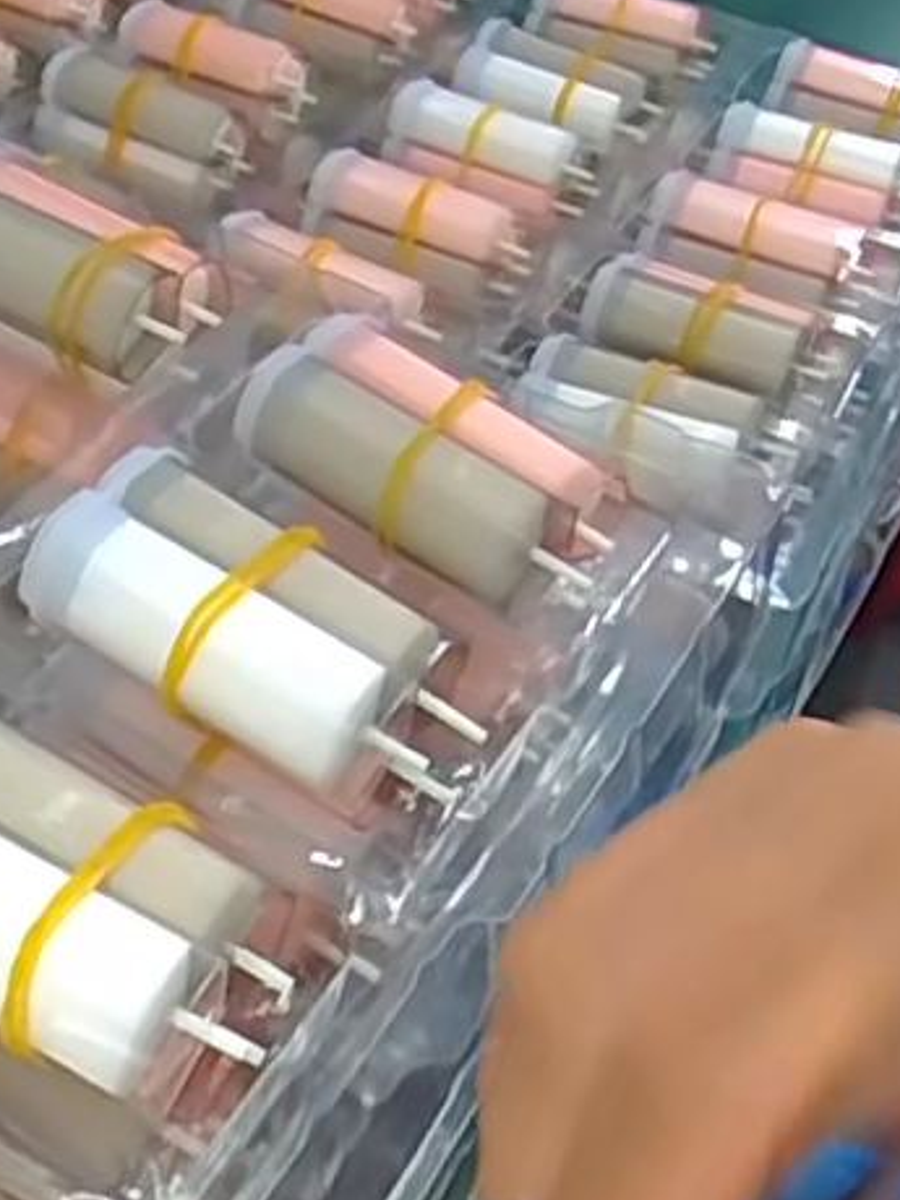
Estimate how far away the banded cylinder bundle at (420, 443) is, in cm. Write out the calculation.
Edges: (268, 357), (570, 554)
True size: about 6.4 cm
Size in the image = sqrt((570 - 268)^2 + (554 - 357)^2) = 361 px
Focal length: about 1470 px
Distance from the camera = focal length * true size / size in the image = 1470 * 6.4 / 361 = 26.1 cm
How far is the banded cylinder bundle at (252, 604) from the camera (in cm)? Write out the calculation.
Edges: (64, 502), (484, 741)
True size: about 7.5 cm
Size in the image = sqrt((484 - 64)^2 + (741 - 502)^2) = 483 px
Distance from the camera = focal length * true size / size in the image = 1470 * 7.5 / 483 = 22.8 cm
